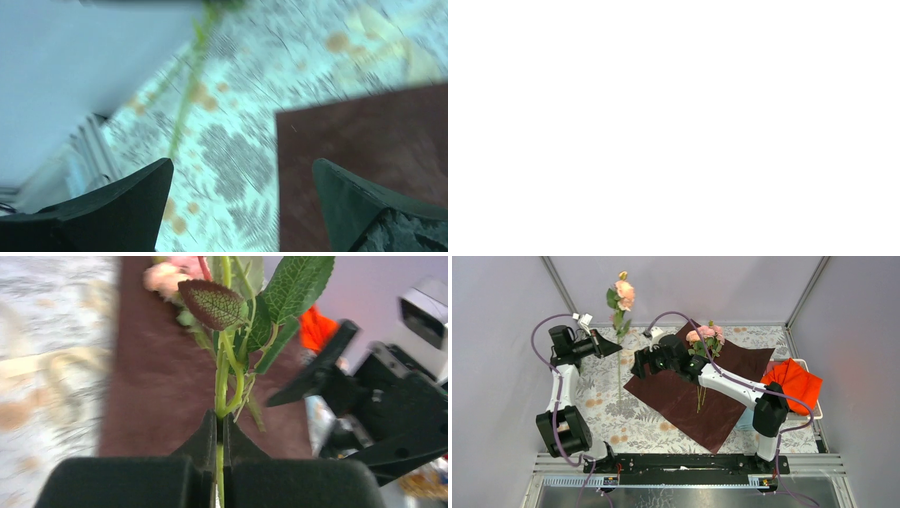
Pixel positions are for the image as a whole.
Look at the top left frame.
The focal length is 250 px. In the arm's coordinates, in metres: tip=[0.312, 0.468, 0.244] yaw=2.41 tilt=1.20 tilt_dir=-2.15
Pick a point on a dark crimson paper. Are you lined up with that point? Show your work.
Dark crimson paper: at (389, 147)
Spot straight below the gripper: (303, 190)
Gap right in the picture ≈ 0.119 m
Gap up in the picture ≈ 0.053 m
Picture right, in the arm's axes = (cos(yaw), sin(yaw)) = (cos(2.41), sin(2.41)) = (-0.744, 0.668)
Picture up, in the arm's axes = (-sin(yaw), cos(yaw)) = (-0.668, -0.744)
Move = gap right · picture right + gap up · picture up = 0.119 · (-0.744, 0.668) + 0.053 · (-0.668, -0.744) = (-0.124, 0.040) m
Goal = tip + move = (0.312, 0.468) + (-0.124, 0.040) = (0.188, 0.508) m
Length of the move = √((-0.124)² + 0.040²) = 0.130 m
Lined up (within 0.02 m)? 0.130 ≥ 0.02, so no
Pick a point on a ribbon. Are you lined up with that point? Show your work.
Ribbon: at (409, 54)
Spot straight below the gripper: (303, 190)
Gap right in the picture ≈ 0.165 m
Gap up in the picture ≈ 0.186 m
Picture right, in the arm's axes = (cos(yaw), sin(yaw)) = (cos(2.41), sin(2.41)) = (-0.744, 0.668)
Picture up, in the arm's axes = (-sin(yaw), cos(yaw)) = (-0.668, -0.744)
Move = gap right · picture right + gap up · picture up = 0.165 · (-0.744, 0.668) + 0.186 · (-0.668, -0.744) = (-0.247, -0.028) m
Goal = tip + move = (0.312, 0.468) + (-0.247, -0.028) = (0.065, 0.440) m
Length of the move = √((-0.247)² + (-0.028)²) = 0.249 m
Lined up (within 0.02 m)? 0.249 ≥ 0.02, so no
